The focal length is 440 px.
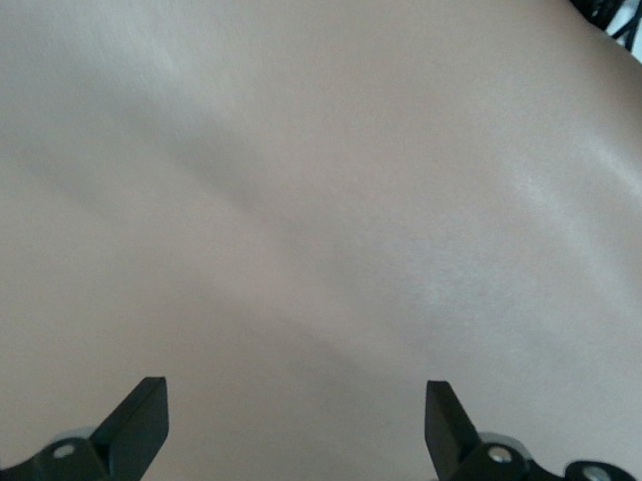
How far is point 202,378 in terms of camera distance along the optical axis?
31.7 cm

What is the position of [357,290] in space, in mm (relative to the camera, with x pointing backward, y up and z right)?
(-311, -35, 26)

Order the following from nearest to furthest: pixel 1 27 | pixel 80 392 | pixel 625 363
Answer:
pixel 1 27
pixel 80 392
pixel 625 363

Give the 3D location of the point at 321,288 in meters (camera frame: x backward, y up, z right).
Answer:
(-0.309, -0.033, 0.000)

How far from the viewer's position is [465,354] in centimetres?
32.9

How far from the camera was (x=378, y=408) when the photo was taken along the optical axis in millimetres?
333

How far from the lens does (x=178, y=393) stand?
1.045 ft

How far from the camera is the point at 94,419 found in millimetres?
319

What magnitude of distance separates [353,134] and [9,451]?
33.5cm

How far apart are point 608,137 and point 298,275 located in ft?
0.775

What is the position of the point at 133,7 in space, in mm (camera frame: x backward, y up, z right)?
(-262, 140, -113)

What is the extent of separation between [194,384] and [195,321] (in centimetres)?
4.8

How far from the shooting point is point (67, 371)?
30.9 centimetres

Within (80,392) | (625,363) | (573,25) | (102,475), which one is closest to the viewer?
(102,475)

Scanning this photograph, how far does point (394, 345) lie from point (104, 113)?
25.1 centimetres

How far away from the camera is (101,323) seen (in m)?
0.303

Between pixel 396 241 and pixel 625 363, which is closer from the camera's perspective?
pixel 396 241

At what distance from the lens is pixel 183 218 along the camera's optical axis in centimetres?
29.2

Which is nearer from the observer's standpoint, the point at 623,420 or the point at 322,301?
the point at 322,301

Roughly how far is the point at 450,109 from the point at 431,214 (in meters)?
0.071

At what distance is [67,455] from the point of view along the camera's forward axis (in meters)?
0.103

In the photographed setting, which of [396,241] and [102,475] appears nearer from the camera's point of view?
[102,475]

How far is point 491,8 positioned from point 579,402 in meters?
0.302
